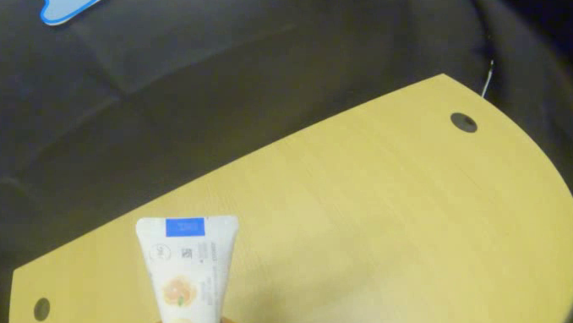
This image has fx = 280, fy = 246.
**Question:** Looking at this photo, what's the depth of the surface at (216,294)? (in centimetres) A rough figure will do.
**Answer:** 10 cm

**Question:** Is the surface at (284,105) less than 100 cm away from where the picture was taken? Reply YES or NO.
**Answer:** YES

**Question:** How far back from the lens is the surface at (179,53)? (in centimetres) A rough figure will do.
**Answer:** 36 cm

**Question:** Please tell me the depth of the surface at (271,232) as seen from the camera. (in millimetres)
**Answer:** 356 mm

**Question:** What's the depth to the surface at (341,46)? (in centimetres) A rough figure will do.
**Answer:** 45 cm

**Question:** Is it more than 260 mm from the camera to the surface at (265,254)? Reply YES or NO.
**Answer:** YES

